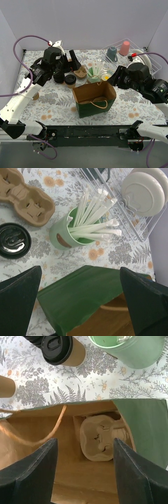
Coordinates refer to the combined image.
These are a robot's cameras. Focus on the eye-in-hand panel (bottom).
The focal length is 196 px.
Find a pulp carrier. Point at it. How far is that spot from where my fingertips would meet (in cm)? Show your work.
Where the fingertips would meet: at (84, 443), depth ≈ 14.9 cm
Pulp carrier: at (101, 439), depth ≈ 48.1 cm
Ahead = object depth - fingertip depth = 48.1 - 14.9 = 33.2 cm
Right of the fingertips ≈ 3.7 cm
Down from the fingertips ≈ 3.2 cm
Straight-line distance = √(ahead² + right² + down²) = √(33.2² + 3.7² + 3.2²) = 33.6 cm
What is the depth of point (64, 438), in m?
0.443
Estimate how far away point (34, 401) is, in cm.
62.8
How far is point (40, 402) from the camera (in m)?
0.614
